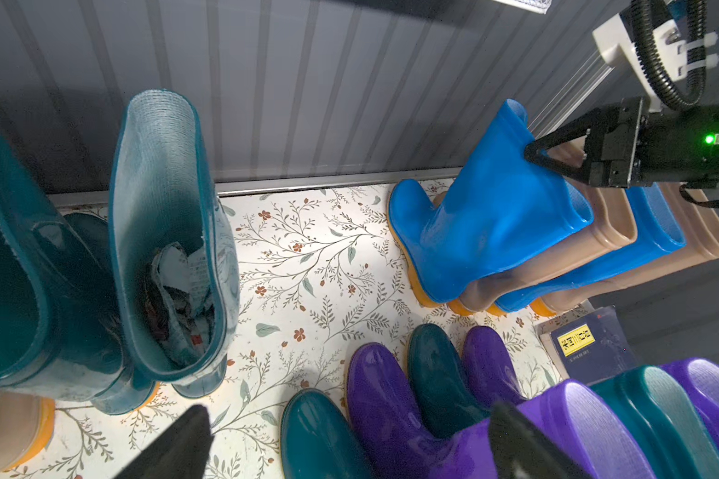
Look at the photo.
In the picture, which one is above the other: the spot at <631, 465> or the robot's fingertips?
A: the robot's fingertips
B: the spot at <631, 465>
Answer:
A: the robot's fingertips
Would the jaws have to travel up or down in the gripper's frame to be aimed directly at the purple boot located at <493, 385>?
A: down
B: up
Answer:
A: down
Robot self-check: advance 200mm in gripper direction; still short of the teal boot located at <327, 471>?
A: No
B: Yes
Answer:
A: No
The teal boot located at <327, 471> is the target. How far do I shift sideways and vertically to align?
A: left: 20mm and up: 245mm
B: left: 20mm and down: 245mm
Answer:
B: left: 20mm and down: 245mm
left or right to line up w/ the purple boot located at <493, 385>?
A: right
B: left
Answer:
A: right
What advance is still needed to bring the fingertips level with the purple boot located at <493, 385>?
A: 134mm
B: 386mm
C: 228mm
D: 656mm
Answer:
C: 228mm
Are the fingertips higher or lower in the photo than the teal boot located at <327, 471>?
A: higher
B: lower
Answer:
A: higher
